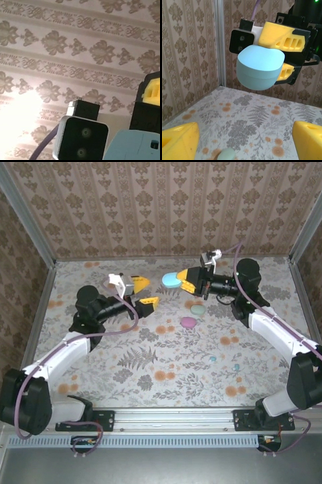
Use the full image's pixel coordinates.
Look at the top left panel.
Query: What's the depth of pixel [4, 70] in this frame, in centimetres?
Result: Maybe 78.5 centimetres.
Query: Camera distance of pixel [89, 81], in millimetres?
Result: About 745 millimetres from the camera.
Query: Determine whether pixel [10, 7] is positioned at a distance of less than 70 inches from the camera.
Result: yep
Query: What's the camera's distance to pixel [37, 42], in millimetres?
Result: Somewhere near 751 millimetres.
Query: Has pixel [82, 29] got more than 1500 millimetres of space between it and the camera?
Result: nope
